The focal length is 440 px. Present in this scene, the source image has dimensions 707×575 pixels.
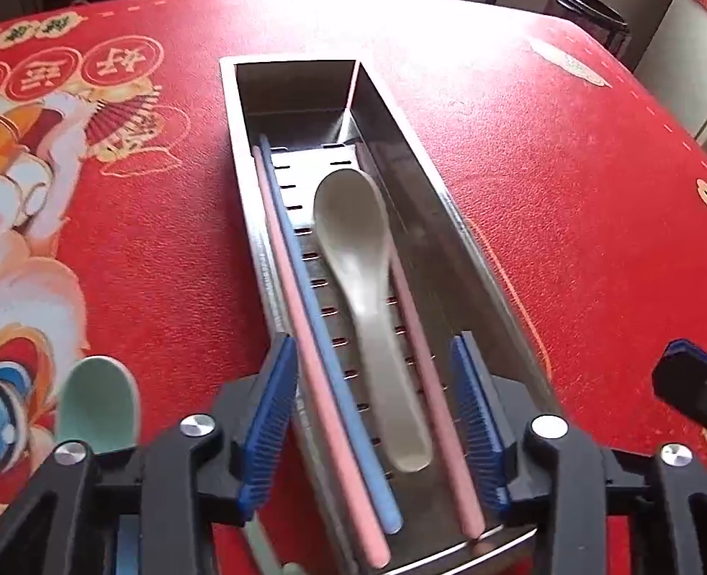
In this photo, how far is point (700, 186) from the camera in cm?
34.5

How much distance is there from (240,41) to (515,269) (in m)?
0.284

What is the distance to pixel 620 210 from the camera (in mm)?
291

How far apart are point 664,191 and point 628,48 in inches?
68.02

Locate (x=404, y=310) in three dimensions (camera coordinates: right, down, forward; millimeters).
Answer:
(24, 11, 212)

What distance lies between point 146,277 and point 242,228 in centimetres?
5.6

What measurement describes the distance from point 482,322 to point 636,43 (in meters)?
1.981

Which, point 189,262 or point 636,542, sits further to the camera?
point 189,262

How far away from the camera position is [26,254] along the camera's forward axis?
188 mm

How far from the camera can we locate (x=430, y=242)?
21.9 centimetres

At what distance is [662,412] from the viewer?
20.2 centimetres

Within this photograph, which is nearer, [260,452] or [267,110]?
[260,452]

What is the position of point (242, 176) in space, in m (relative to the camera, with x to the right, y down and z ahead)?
(-0.049, -0.048, 0.188)

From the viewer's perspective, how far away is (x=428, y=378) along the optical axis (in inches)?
7.68

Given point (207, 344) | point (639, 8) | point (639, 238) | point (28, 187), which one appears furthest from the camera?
point (639, 8)

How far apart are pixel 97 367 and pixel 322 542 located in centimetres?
10.8

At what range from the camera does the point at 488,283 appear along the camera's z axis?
7.12 inches

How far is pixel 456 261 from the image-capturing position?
0.200 m

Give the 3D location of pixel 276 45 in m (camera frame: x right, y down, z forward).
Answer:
(-0.067, -0.200, 0.328)

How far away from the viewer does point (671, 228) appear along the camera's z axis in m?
0.294

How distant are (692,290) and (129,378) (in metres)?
0.353

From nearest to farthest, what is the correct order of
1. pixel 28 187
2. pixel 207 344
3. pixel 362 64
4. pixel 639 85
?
pixel 207 344 < pixel 28 187 < pixel 362 64 < pixel 639 85

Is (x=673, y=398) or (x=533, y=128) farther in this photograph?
(x=533, y=128)
